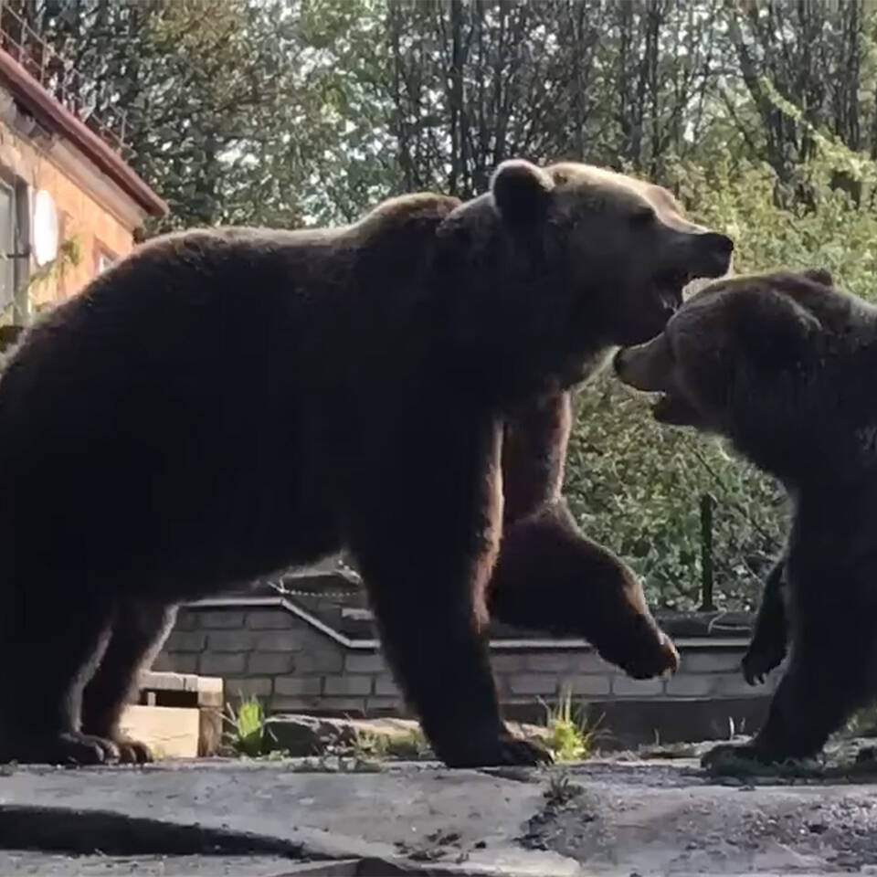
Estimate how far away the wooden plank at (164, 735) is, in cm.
889.1
